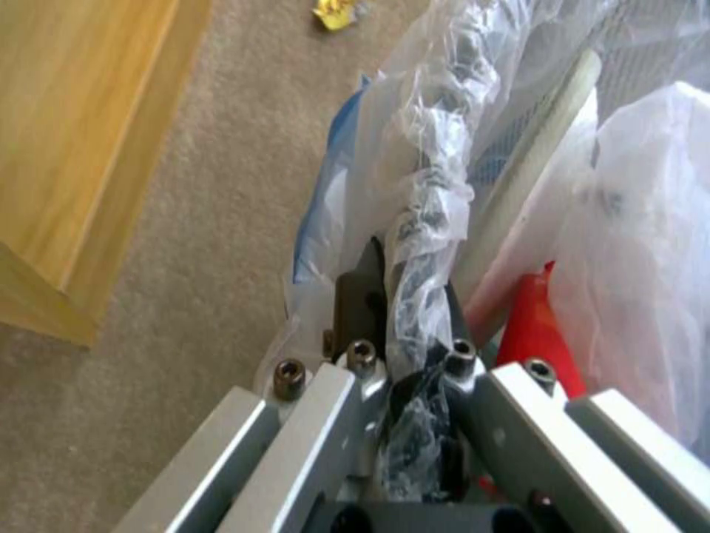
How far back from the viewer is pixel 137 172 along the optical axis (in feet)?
1.20

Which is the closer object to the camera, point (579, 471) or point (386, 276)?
point (579, 471)

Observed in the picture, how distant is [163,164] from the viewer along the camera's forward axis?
0.42 meters

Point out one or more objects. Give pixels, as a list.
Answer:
- clear plastic bag (421, 222)
- blue bin wall (314, 222)

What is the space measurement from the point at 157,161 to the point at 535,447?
0.45 meters

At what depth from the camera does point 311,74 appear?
1.803ft

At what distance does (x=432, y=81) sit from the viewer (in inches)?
4.45

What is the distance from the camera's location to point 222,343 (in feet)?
1.30

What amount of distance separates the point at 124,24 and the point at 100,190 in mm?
138

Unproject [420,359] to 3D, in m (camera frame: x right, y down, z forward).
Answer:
(0.018, 0.019, 0.099)

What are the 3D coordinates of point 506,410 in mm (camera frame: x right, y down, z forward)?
(35, 24, 82)

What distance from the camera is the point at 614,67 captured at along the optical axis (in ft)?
0.48

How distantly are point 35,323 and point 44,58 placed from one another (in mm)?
176

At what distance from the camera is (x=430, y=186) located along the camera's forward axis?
106 mm

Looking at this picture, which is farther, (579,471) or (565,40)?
(565,40)

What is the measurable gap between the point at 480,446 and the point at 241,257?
1.237ft

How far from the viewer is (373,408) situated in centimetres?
9.8

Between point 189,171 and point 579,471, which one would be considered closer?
point 579,471
